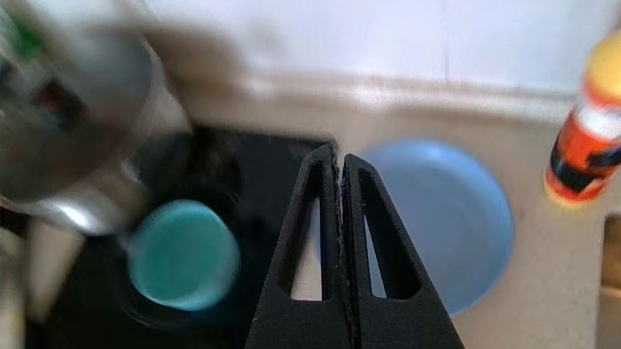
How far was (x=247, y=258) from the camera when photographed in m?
0.516

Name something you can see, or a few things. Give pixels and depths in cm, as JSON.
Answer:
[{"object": "steel pot", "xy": [47, 112], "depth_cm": 54.1}, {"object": "blue plate", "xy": [451, 221], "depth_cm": 48.2}, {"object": "teal bowl", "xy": [184, 255], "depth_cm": 52.9}]

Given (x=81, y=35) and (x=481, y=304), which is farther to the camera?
(x=81, y=35)

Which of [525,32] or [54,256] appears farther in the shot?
[54,256]

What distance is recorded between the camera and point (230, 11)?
52.9 centimetres

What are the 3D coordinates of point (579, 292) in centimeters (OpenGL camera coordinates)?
(24.6, -10.8, -42.6)

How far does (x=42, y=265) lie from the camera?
572 millimetres

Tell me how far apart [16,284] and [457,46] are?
591mm

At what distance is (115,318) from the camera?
0.519 meters

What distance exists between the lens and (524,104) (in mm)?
507

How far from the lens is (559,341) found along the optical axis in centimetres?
41.2

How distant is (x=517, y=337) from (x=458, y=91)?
266mm

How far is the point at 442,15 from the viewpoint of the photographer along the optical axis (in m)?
0.443

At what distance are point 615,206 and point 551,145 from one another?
8.4cm

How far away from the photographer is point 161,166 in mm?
543

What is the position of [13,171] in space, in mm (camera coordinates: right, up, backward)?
(-353, 3, -528)

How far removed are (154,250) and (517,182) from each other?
0.402m
